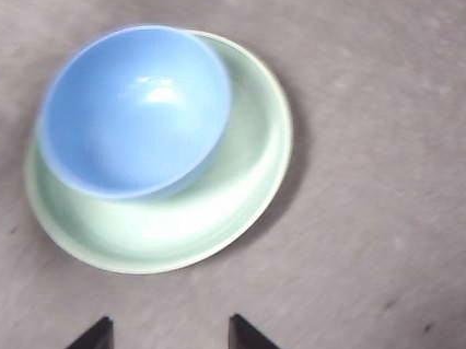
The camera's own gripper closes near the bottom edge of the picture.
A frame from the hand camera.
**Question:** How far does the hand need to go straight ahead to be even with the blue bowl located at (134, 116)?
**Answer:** 28.8 cm.

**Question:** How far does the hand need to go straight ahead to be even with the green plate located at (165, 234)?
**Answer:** 22.1 cm.

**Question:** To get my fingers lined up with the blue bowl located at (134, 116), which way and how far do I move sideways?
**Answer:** Left 2.8 cm.

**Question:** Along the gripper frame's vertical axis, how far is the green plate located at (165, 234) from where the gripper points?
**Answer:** Down 7.0 cm.

